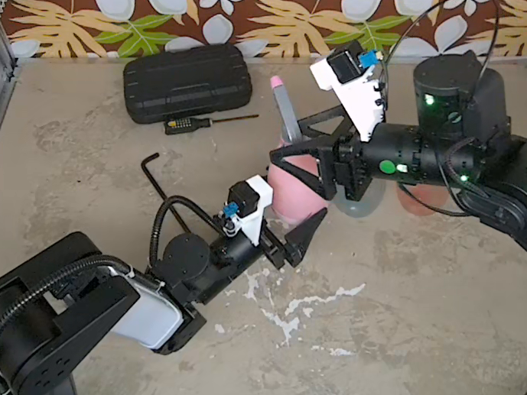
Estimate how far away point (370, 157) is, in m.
0.545
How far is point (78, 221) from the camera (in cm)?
98.9
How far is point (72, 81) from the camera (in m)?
1.206
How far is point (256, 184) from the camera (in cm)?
68.9
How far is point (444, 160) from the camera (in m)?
0.509
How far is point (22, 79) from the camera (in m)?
1.209
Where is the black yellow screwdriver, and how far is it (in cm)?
(176, 125), 109.5 cm
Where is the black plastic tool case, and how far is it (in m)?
(202, 79), 1.129 m
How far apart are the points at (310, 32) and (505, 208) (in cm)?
81.0
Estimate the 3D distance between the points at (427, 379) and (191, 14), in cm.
79.9
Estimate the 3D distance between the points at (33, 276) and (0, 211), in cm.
55.6
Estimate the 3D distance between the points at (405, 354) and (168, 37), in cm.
77.9
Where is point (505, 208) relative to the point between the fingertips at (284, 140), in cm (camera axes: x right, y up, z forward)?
16.5, -4.7, -17.4
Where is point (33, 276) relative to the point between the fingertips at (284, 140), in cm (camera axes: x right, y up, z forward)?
-23.5, -11.8, -11.5
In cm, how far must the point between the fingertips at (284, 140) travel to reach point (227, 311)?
39.5
